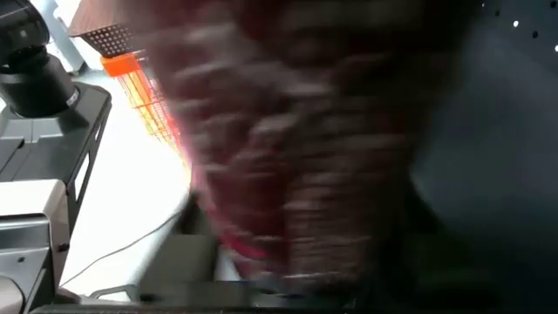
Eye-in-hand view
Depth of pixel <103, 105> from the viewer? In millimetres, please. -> about 463 millimetres
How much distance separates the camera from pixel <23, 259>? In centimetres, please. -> about 31.9 centimetres
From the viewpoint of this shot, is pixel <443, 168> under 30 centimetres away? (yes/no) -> yes
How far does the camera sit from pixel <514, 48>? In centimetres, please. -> about 24.4 centimetres
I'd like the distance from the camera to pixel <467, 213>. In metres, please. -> about 0.176 metres
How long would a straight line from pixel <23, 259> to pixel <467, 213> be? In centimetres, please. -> about 43.3 centimetres
